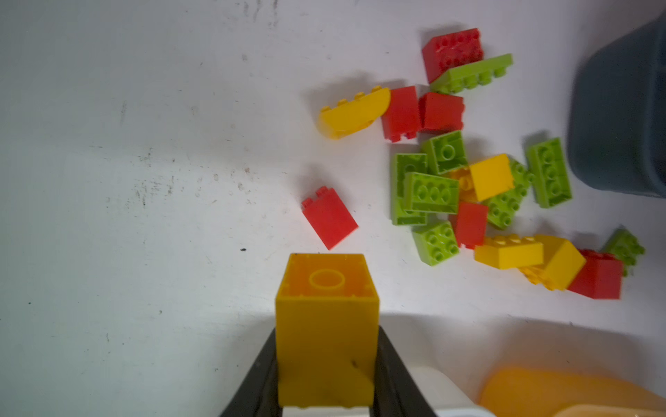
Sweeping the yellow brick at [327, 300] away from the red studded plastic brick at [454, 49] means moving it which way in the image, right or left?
left
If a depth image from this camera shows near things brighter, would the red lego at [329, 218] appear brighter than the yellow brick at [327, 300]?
no
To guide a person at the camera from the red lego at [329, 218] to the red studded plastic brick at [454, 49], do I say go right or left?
right
